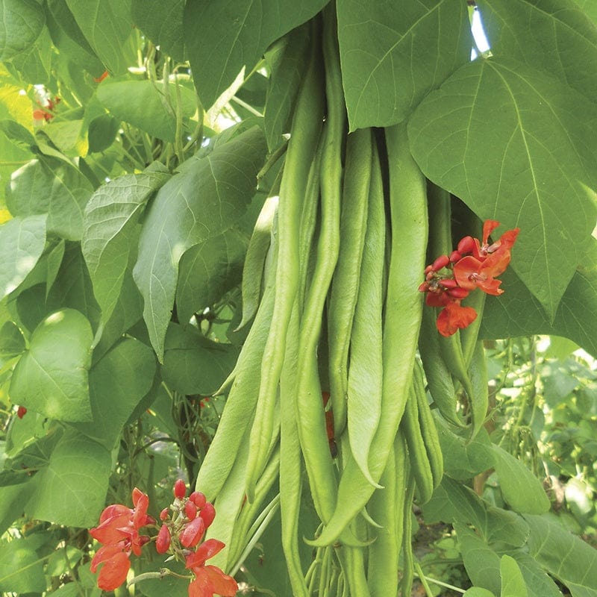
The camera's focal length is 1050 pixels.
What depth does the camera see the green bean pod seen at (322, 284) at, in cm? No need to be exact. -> 51
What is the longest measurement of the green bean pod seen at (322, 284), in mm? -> 249
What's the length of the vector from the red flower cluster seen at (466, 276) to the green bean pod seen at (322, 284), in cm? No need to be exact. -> 7
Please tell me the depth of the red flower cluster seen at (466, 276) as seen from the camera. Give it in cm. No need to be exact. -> 51
